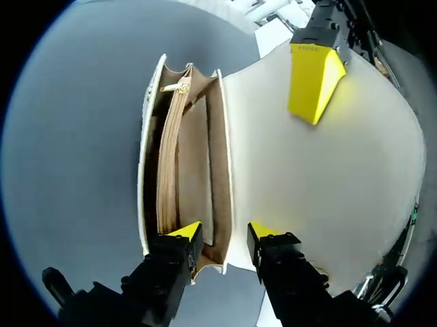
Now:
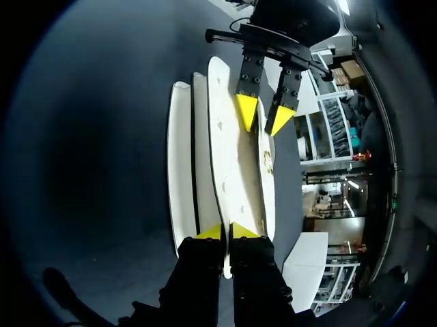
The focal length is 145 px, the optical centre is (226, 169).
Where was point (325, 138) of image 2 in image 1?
hidden
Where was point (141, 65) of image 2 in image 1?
[116, 94]
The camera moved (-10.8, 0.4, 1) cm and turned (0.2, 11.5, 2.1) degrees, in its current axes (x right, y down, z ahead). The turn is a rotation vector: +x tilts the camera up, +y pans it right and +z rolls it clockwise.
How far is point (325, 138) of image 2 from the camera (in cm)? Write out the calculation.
Match in image 1: hidden, so can't triangulate
Estimated depth ≈ 205.1 cm
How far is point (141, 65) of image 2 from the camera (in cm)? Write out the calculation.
Match in image 1: (116, 94)
Lens distortion: too large to triangulate
Estimated depth ≈ 10.5 cm
